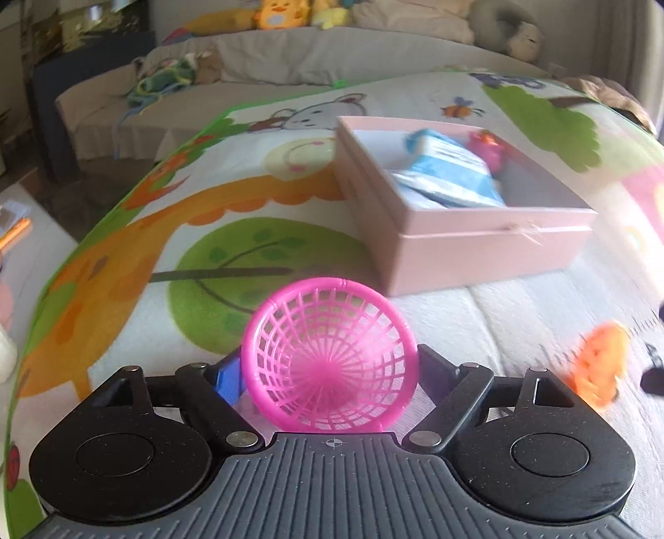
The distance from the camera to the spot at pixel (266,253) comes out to 0.238 m.
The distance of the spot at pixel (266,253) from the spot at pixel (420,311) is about 0.123 m.
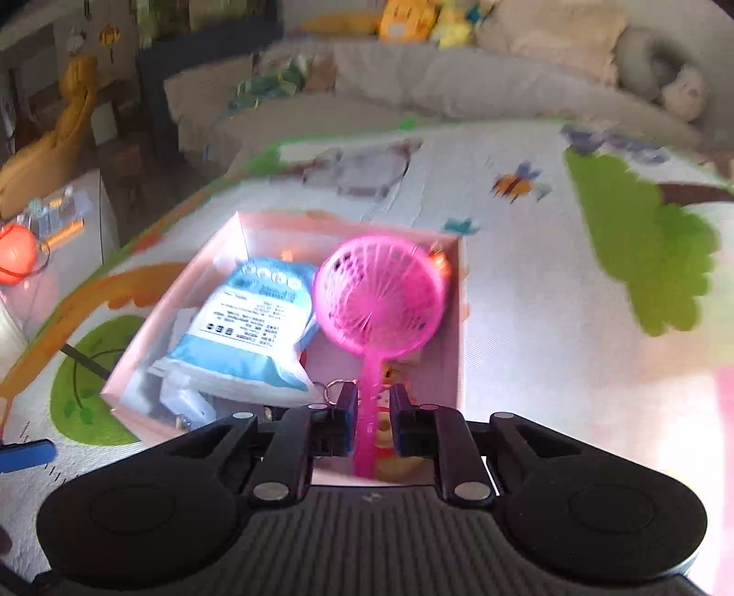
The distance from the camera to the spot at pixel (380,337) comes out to 0.209 m.
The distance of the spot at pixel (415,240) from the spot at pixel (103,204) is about 1.115 m.
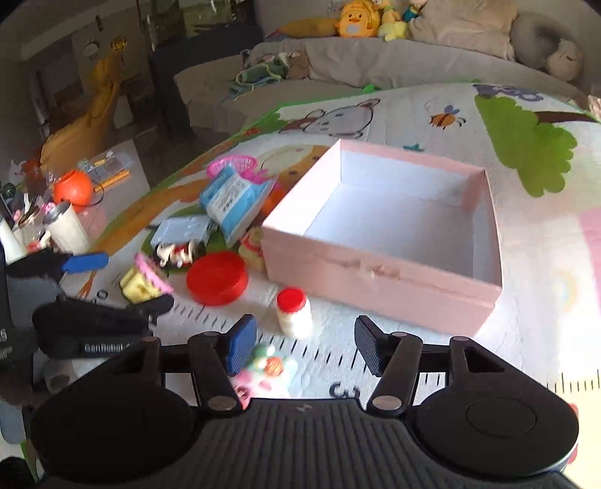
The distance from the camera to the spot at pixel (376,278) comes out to 0.204 m.
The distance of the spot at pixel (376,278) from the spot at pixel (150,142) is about 2.146 m.
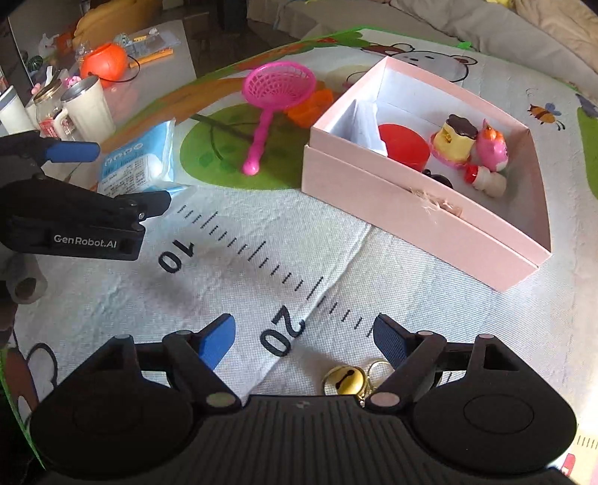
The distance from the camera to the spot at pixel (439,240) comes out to 0.194 m.
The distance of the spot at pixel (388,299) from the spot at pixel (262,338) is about 0.093 m.
